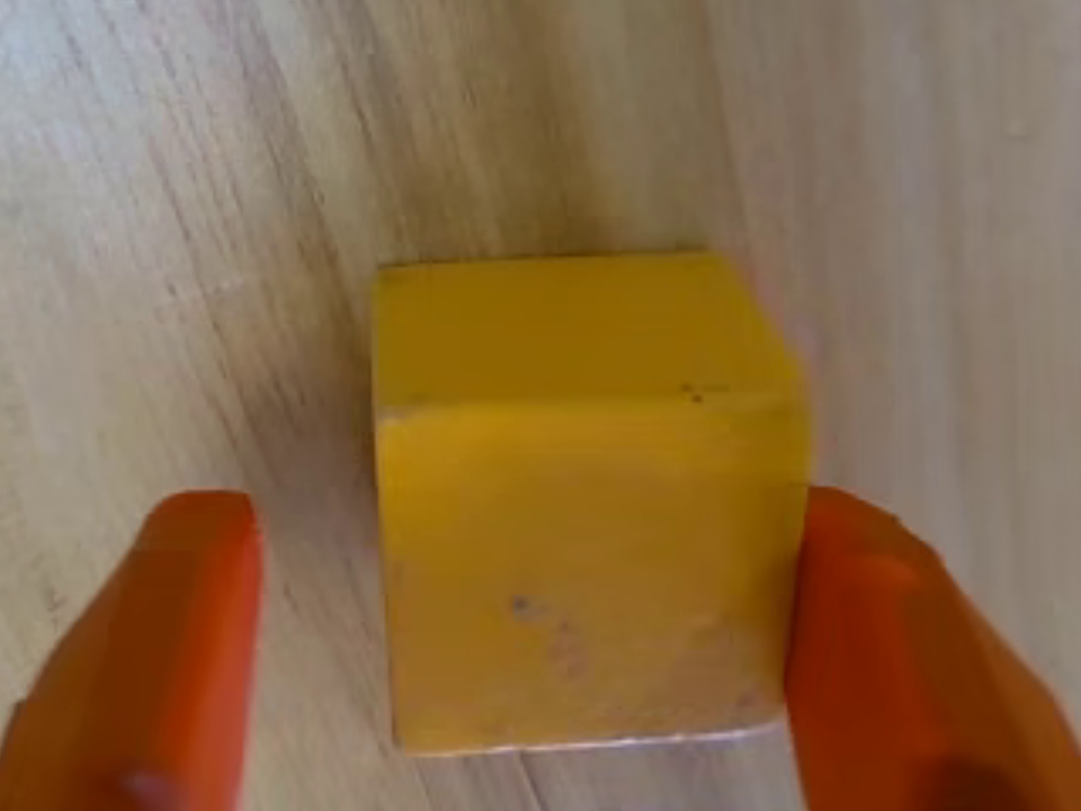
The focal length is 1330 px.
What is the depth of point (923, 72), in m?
0.15
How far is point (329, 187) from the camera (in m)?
0.15
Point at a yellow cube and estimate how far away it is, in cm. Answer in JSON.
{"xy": [589, 417], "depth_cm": 11.9}
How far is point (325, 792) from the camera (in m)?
0.19
